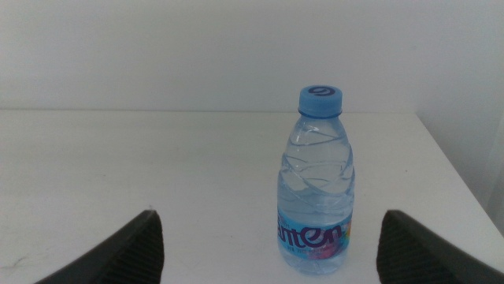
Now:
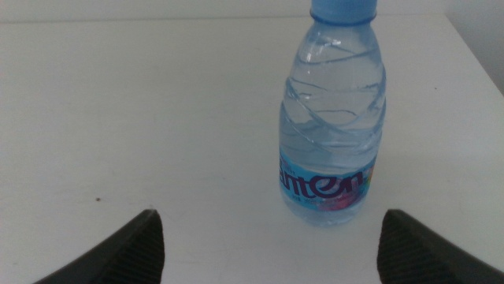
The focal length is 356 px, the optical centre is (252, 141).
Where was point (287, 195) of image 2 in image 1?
[284, 247]
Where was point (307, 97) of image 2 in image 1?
[297, 167]
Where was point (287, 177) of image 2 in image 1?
[283, 230]
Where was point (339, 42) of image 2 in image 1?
[318, 129]
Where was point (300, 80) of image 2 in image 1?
[292, 156]
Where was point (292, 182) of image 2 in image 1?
[287, 234]
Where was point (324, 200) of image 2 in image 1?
[312, 249]
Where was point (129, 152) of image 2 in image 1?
hidden
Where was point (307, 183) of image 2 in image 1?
[298, 234]
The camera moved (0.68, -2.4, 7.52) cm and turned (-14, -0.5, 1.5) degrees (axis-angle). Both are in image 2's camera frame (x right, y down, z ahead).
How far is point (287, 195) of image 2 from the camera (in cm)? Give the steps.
In image 1: (284, 247)
Lens distortion: small
Corrected for the turn = (284, 247) rotated by (14, 0.5, -1.5) degrees = (287, 156)
Parallax in y = 156 - 195 = -39 px
Pixels from centre = 156 - 141 = 15 px
Depth = (focal length * move down - pixels from centre * move ahead) / parallax = (356 * (-2.4) - 15 * 7.52) / (-39) = (-854.4 - 112.8) / (-39) = -967.2 / (-39) = 24.8 cm
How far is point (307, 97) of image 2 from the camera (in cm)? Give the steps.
In image 1: (297, 167)
Lens distortion: small
Corrected for the turn = (297, 167) rotated by (14, 0.5, -1.5) degrees = (300, 78)
Parallax in y = 78 - 97 = -19 px
Pixels from centre = 78 - 141 = -63 px
Depth = (focal length * move down - pixels from centre * move ahead) / parallax = (356 * (-2.4) - (-63) * 7.52) / (-19) = (-854.4 - (-473.76)) / (-19) = -380.64 / (-19) = 20.0 cm
